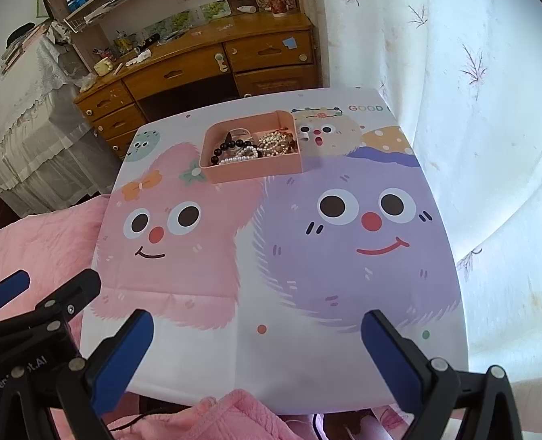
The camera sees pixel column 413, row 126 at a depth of 0.393 meters.
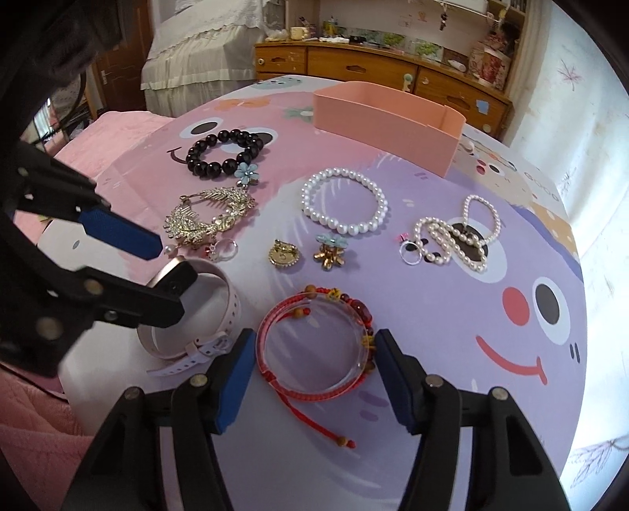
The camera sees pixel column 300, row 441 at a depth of 0.098 meters.
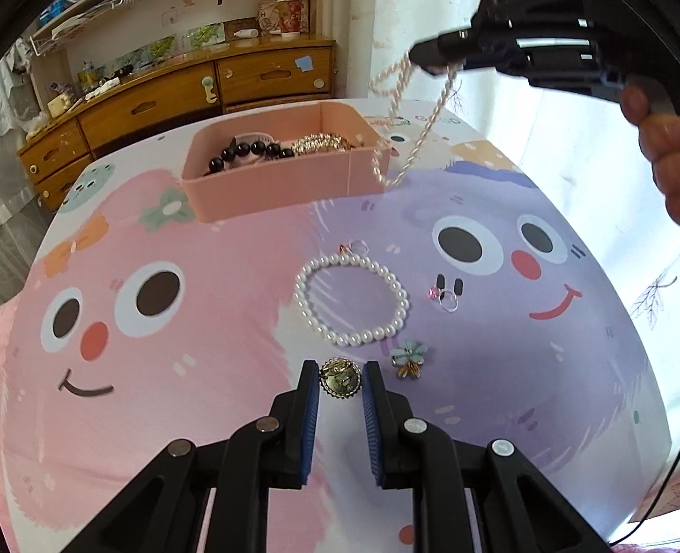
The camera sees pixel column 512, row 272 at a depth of 0.212 meters.
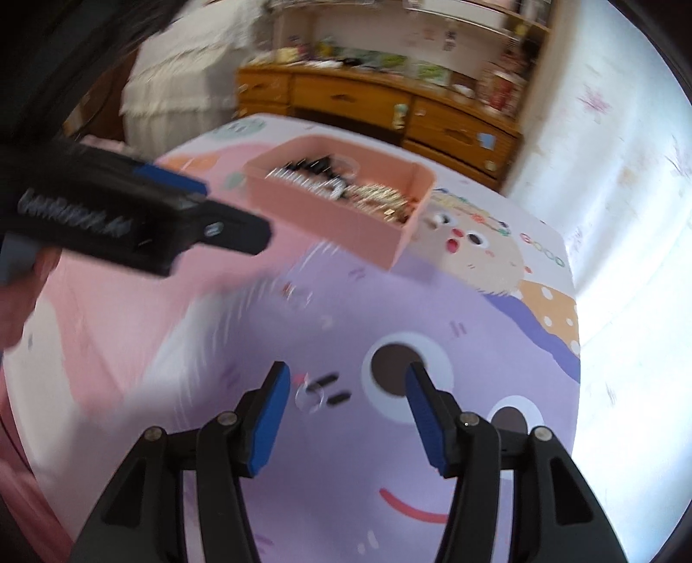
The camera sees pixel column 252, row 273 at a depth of 0.207 meters.
